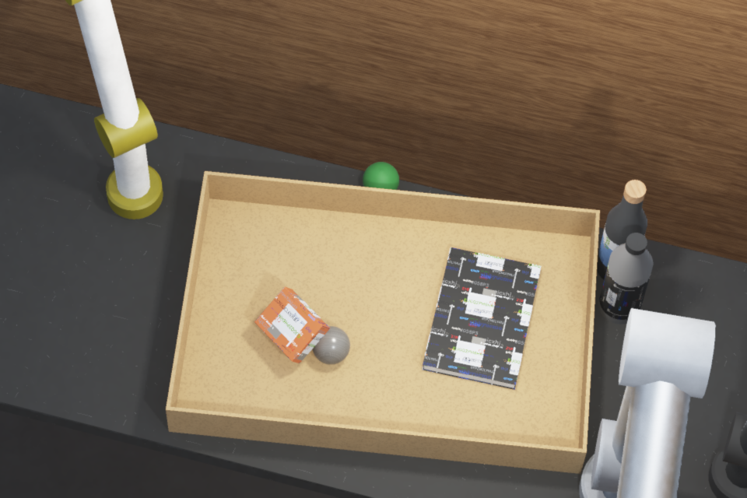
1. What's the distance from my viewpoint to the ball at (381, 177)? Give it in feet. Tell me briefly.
It's roughly 10.7 ft from the lens.
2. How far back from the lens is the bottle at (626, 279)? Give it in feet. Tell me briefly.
About 10.2 ft from the camera.
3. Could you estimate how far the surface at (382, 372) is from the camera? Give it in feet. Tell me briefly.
That's 10.4 ft.
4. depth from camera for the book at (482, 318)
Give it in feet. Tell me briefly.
Roughly 10.5 ft.
